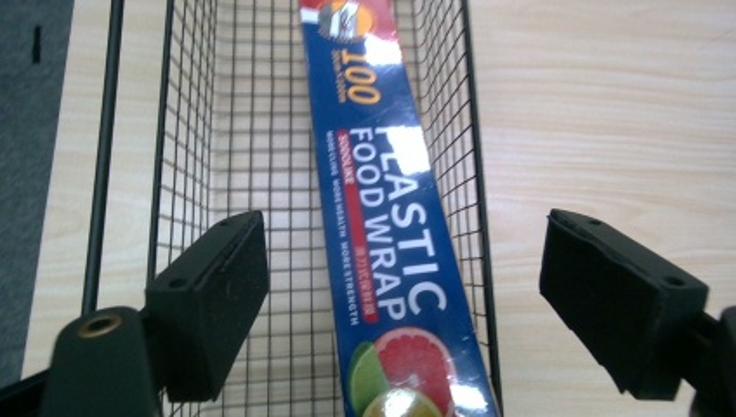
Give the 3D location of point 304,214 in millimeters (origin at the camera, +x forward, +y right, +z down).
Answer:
(240, -39, 4)

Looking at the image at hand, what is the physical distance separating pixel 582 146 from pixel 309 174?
0.20 metres

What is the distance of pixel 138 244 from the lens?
225mm

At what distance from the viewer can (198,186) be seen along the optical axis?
23.3cm

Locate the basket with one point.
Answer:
(186, 131)

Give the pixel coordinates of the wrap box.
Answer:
(382, 235)

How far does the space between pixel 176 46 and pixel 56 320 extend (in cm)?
18.3

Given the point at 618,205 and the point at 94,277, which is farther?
the point at 618,205

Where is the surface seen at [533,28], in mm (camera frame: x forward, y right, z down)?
(285, 128, -137)

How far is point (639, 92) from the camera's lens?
0.942ft

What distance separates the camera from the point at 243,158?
0.788 feet

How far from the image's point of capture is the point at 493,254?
0.25 meters

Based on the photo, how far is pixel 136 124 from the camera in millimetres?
236

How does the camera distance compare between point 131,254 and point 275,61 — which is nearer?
point 131,254

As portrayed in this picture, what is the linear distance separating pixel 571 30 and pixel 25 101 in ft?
3.76

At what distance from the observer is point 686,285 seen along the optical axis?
0.203 feet

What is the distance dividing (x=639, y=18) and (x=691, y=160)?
120 millimetres

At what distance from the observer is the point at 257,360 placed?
0.22 m

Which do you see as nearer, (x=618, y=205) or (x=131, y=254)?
(x=131, y=254)
